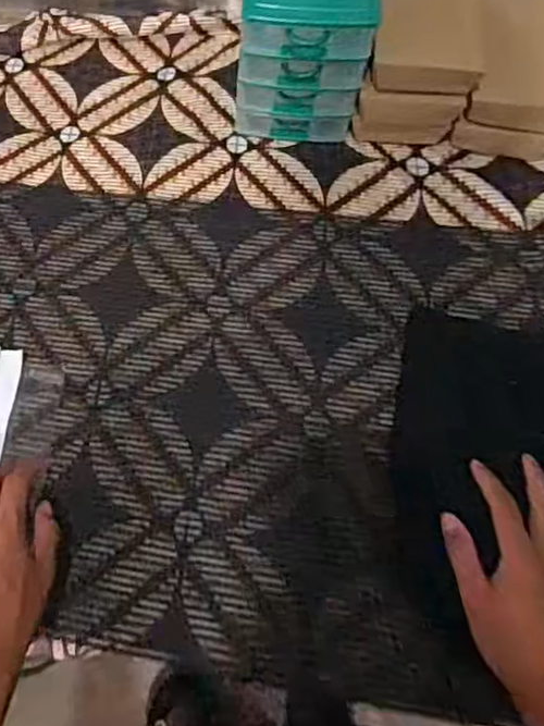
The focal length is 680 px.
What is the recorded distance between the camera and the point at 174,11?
86.2cm

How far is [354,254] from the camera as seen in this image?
30.69 inches

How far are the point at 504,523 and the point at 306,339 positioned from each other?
0.224 m

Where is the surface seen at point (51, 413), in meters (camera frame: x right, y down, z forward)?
(-0.220, 0.045, 0.691)

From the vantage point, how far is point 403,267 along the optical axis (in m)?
0.780

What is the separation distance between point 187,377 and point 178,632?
0.214 m

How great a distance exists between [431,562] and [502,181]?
0.416m

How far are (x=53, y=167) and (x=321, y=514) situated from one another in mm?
477

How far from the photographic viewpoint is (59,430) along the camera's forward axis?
68.6 centimetres

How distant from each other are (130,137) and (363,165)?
0.287 meters

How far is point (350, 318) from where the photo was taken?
0.756 m

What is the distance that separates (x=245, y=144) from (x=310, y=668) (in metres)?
0.523

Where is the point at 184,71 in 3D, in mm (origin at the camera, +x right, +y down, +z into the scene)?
(-111, -387, 844)

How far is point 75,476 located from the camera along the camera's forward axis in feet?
2.212

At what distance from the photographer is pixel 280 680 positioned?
0.647 meters

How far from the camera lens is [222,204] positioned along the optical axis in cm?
78.6

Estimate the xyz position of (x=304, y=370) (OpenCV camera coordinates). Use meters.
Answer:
(0.027, -0.002, 0.734)

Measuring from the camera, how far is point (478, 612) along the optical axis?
0.624 m
